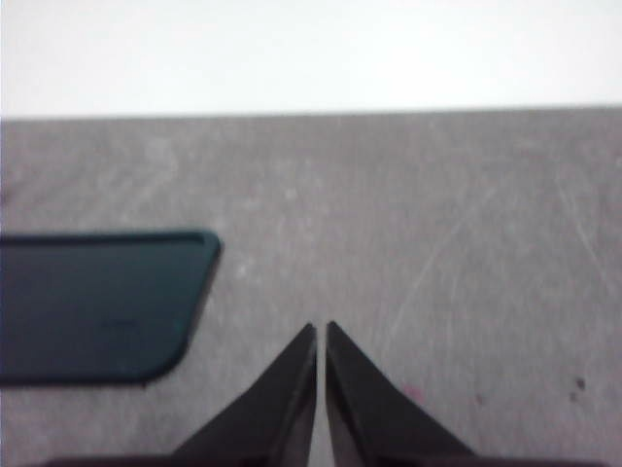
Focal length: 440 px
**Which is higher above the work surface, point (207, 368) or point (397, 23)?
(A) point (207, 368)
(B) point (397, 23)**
B

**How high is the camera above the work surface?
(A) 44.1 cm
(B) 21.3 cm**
B

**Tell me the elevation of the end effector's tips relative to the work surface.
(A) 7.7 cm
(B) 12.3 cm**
B

